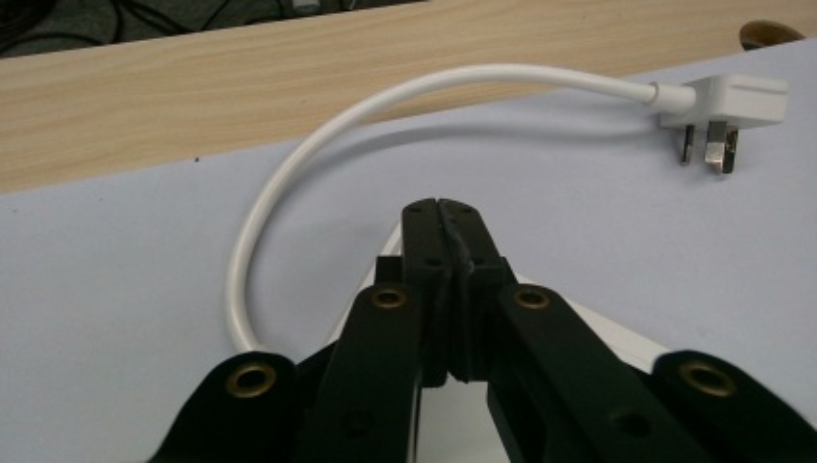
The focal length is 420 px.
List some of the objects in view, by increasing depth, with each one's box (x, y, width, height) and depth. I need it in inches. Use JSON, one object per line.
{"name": "white power strip", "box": [328, 224, 341, 148], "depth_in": 5.0}
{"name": "white power plug", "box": [661, 75, 127, 99], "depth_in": 6.5}
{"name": "black cable", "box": [110, 0, 15, 44], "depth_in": 41.7}

